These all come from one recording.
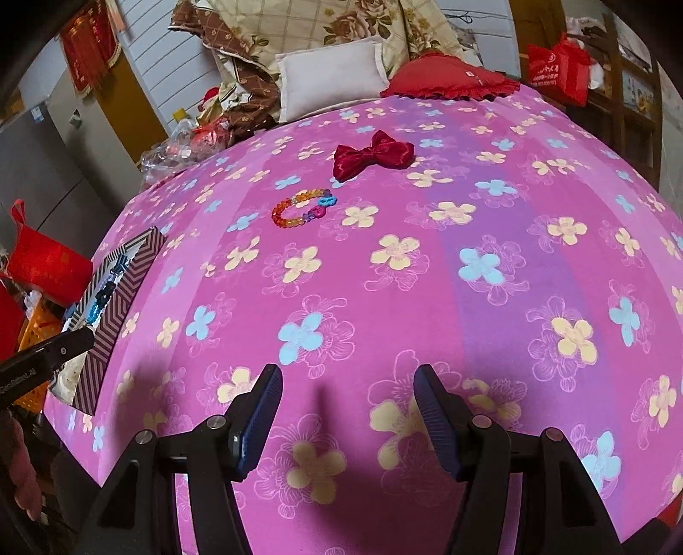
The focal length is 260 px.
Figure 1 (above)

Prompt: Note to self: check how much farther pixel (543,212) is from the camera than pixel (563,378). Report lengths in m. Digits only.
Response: 0.078

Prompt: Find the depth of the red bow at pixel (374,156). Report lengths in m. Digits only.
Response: 0.302

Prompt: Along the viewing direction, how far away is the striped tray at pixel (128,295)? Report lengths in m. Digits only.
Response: 0.299

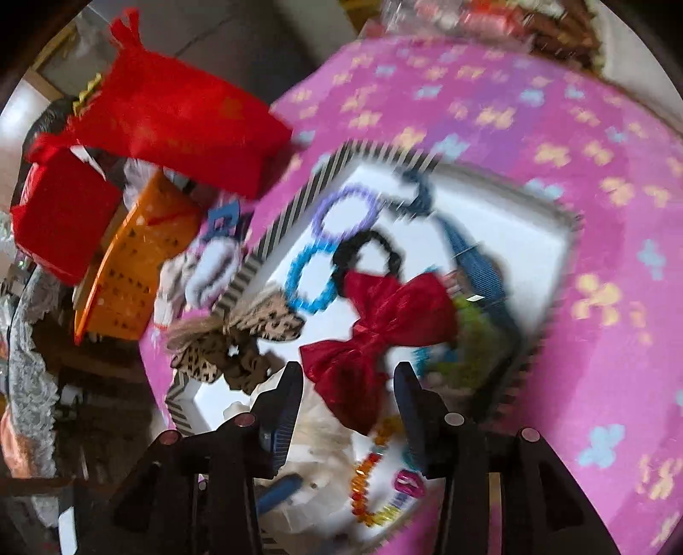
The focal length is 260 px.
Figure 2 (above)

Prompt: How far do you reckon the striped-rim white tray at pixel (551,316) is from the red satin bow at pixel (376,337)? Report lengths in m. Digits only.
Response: 0.108

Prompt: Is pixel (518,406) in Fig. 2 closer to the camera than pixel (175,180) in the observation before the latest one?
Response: yes

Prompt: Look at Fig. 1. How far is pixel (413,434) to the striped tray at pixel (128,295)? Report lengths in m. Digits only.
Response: 0.409

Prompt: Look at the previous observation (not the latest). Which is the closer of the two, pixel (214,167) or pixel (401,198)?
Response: pixel (401,198)

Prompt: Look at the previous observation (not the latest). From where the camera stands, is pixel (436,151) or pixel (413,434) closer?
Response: pixel (413,434)

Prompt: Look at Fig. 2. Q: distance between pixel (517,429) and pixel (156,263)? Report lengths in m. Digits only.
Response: 0.468

